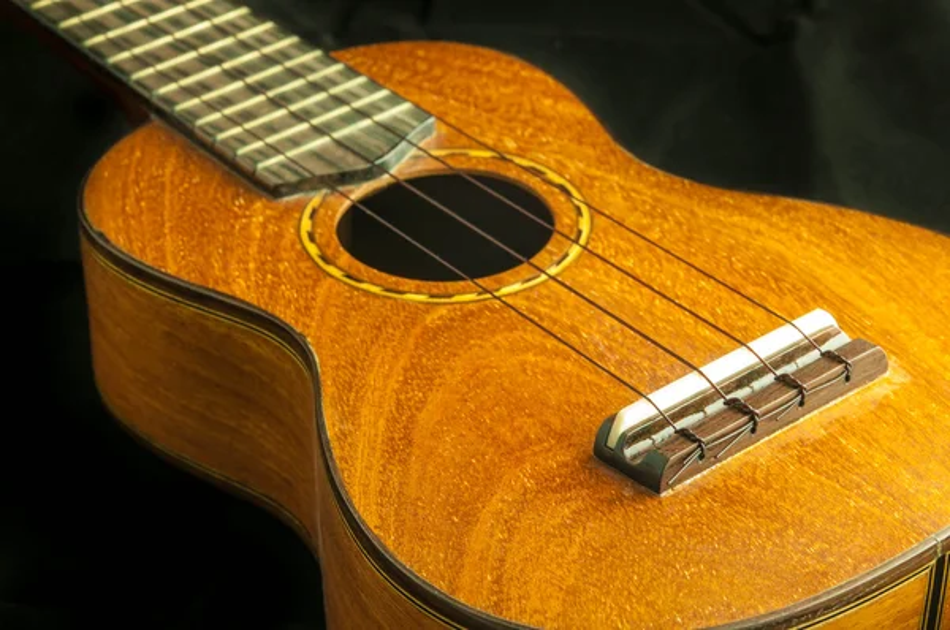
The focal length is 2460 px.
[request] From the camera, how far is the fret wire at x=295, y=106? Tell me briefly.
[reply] Close to 541 mm.
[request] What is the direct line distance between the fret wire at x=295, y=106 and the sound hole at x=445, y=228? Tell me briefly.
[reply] I'd say 43 mm.
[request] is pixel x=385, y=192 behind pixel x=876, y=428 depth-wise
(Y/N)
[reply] Y
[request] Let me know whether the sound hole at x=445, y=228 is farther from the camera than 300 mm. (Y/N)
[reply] Y
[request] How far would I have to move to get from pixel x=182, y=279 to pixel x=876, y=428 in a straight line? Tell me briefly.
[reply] About 144 mm apart.
